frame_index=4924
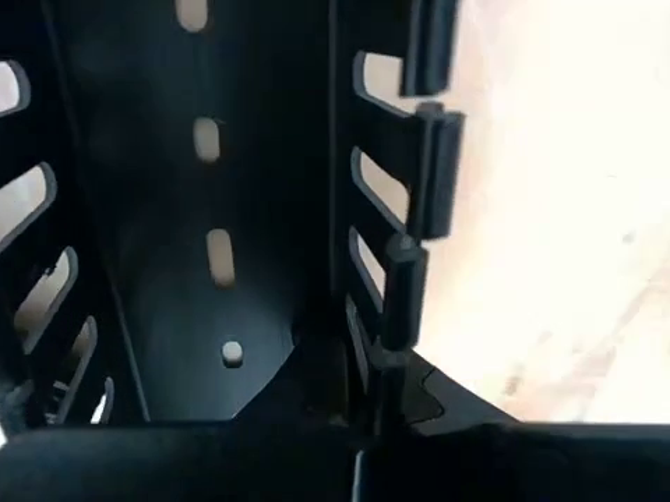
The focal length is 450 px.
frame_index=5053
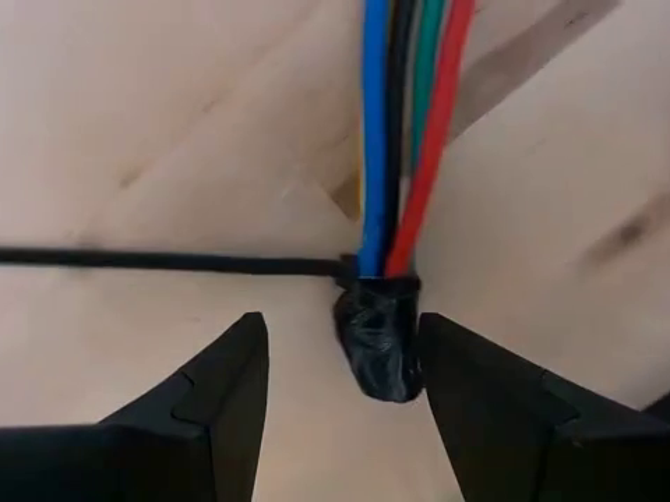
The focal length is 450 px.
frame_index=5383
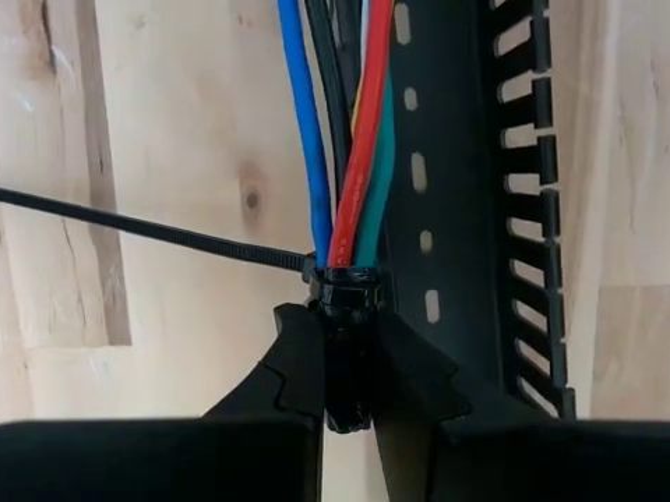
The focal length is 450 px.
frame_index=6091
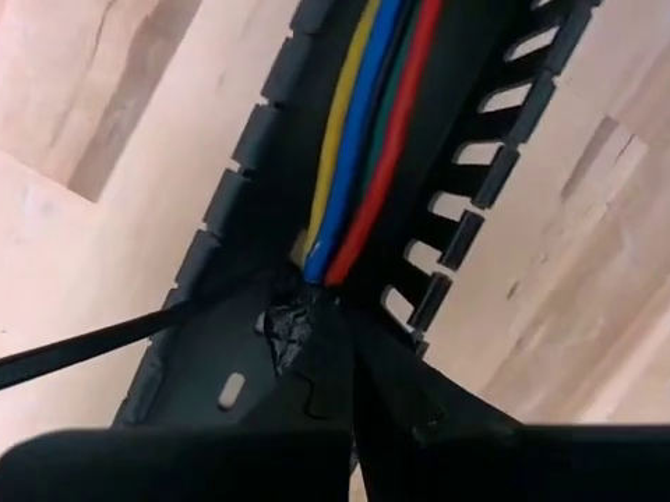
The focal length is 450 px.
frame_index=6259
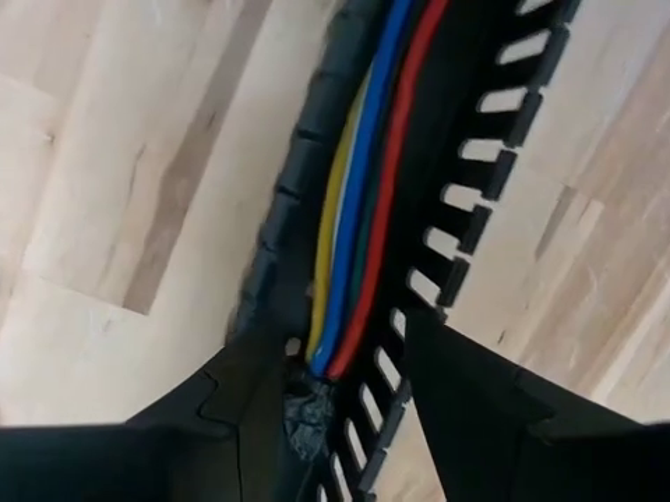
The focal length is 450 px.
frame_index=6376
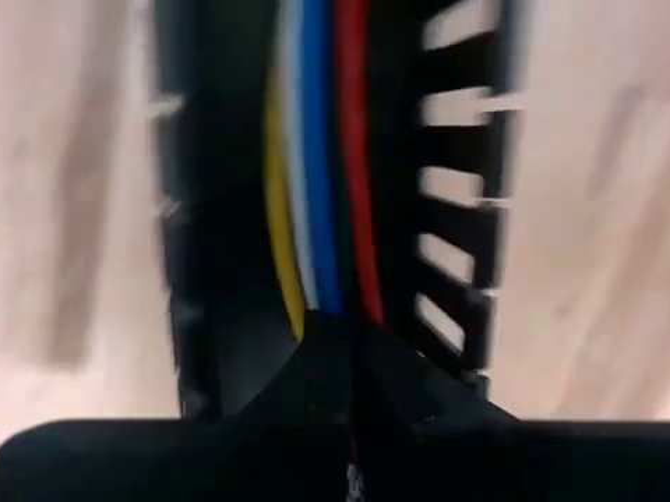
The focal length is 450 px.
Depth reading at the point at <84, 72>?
About 92 mm
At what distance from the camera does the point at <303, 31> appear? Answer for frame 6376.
About 89 mm
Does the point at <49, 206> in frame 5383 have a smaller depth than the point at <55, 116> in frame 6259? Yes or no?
No
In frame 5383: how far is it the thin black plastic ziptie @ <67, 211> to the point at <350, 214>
About 119 mm
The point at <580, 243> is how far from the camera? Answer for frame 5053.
About 124 mm
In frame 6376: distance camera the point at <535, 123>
About 113 mm
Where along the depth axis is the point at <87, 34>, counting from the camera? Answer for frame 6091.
About 120 mm
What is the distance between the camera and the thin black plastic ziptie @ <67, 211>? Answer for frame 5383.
About 162 mm
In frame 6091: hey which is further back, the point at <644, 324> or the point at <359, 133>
The point at <644, 324>
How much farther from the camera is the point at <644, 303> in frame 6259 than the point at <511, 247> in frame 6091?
33 mm
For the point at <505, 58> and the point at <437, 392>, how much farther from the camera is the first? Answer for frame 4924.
About 28 mm
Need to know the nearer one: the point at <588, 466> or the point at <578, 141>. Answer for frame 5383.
The point at <588, 466>
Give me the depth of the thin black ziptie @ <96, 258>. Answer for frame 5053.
About 113 mm
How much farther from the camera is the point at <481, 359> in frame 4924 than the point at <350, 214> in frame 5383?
29 mm
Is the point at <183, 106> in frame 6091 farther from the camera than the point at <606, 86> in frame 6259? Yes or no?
No
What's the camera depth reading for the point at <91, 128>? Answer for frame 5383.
About 158 mm
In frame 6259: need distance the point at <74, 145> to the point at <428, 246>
About 114 mm
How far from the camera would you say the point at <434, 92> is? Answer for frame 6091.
About 129 mm
